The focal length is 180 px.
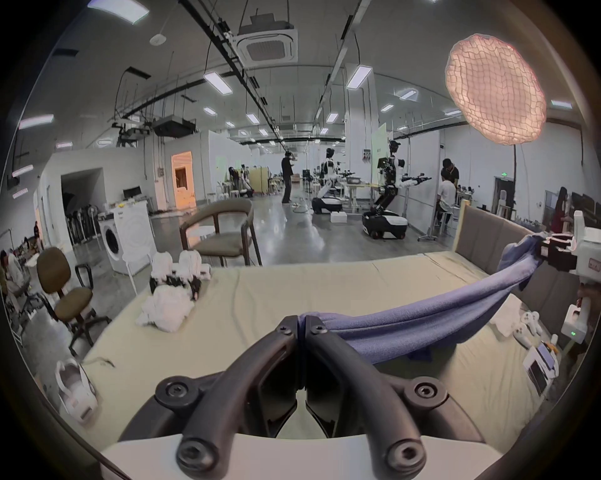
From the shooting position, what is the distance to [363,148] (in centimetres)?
513.4

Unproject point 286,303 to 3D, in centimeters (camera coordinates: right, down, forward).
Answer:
(-5.6, 24.8, 66.5)

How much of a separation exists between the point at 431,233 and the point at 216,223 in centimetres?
310.9

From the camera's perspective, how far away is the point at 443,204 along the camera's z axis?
2548mm

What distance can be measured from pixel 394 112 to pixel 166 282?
8921 millimetres

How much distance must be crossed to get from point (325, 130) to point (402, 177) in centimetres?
576.4

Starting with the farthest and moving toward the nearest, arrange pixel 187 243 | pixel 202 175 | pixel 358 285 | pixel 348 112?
pixel 202 175
pixel 348 112
pixel 187 243
pixel 358 285

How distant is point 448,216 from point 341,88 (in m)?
5.453

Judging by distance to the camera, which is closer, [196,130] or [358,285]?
[358,285]

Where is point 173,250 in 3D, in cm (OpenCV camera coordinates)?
(-205.4, 15.7, 238.9)

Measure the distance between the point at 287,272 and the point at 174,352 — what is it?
2.073 feet

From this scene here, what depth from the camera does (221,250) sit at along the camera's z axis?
1.222m

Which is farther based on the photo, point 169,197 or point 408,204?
point 169,197

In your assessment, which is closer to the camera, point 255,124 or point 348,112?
point 348,112

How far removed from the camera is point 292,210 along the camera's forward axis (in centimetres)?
461.2

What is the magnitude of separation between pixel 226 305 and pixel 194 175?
7080 mm

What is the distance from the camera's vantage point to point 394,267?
88.9cm

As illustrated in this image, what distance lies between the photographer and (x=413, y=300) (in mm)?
618

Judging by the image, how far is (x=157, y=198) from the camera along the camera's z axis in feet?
17.657

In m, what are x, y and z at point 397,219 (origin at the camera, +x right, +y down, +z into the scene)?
(1.483, -0.317, 2.450)

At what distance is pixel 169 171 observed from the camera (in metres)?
5.568

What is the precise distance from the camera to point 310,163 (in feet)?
23.343

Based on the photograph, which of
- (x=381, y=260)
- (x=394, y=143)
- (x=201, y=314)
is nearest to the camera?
(x=201, y=314)
